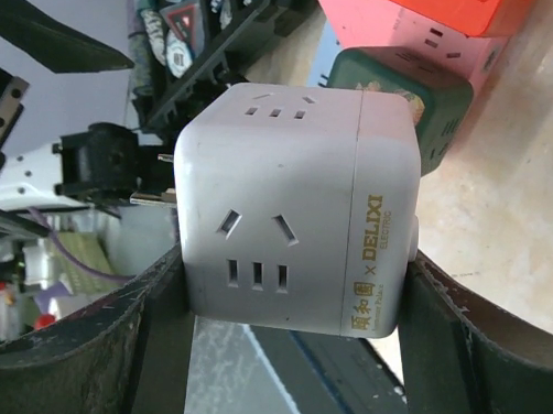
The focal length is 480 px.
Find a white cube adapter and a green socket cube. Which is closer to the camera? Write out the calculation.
White cube adapter: at (297, 154), depth: about 10.6 cm
Green socket cube: at (392, 71), depth: about 21.5 cm
Depths: 10.6 < 21.5
Closer to the camera: white cube adapter
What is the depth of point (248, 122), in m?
0.11
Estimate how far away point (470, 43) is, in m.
0.25
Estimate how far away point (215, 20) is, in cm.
44.2
